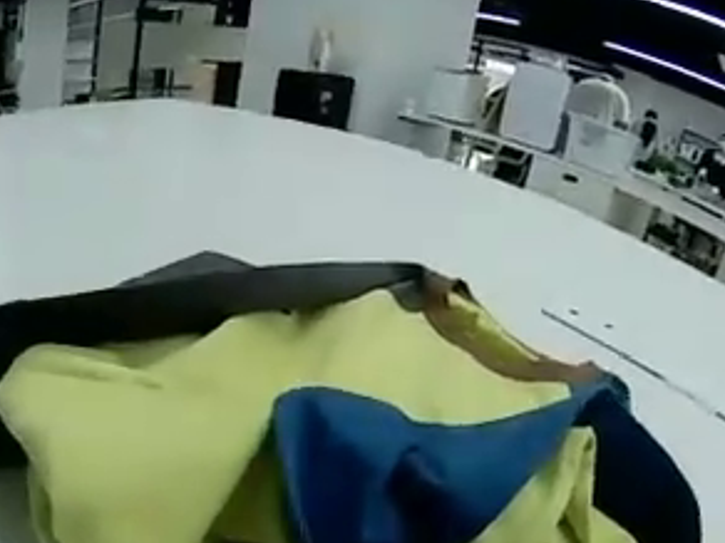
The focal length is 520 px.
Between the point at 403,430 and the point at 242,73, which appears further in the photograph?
the point at 242,73

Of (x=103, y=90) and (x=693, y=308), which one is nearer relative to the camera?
(x=693, y=308)

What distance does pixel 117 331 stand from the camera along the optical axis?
0.203 metres

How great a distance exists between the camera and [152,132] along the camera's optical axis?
38.19 inches

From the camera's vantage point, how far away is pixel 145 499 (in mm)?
123

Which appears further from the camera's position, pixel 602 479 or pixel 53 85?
pixel 53 85

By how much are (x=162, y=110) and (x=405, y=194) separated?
0.955m

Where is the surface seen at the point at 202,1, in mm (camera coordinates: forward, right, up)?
(5762, -1876, 3521)

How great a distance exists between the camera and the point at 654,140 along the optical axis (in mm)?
5644

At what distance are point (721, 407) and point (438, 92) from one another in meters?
2.411

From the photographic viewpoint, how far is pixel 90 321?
190mm

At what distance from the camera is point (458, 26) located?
303.2cm

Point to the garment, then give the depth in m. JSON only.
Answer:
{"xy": [180, 457], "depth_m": 0.134}

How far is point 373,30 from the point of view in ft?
8.459

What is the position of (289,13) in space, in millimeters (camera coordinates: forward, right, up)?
(2819, -394, 1556)

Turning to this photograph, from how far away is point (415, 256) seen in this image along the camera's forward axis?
0.493 meters

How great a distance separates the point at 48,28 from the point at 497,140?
5501mm

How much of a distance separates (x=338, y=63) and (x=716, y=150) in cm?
444.6
